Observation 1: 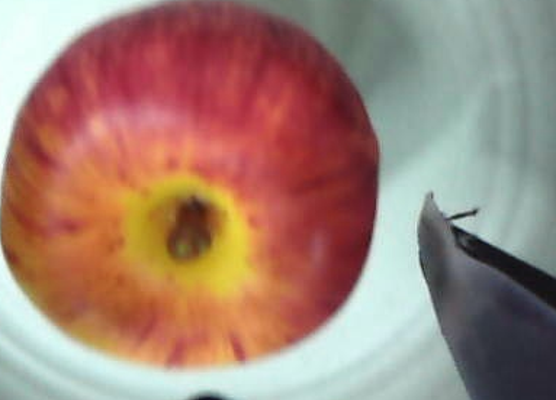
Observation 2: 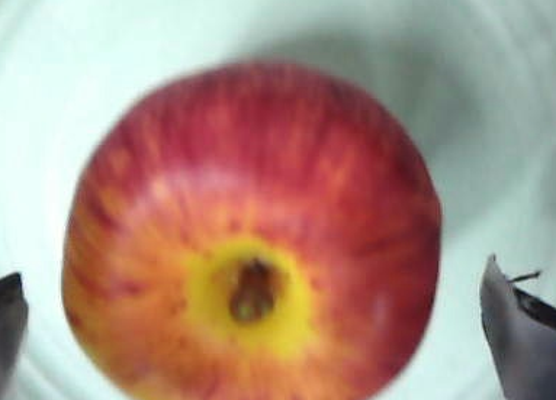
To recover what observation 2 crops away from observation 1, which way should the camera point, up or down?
down
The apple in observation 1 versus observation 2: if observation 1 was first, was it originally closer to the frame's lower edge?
no
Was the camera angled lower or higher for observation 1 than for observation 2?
lower
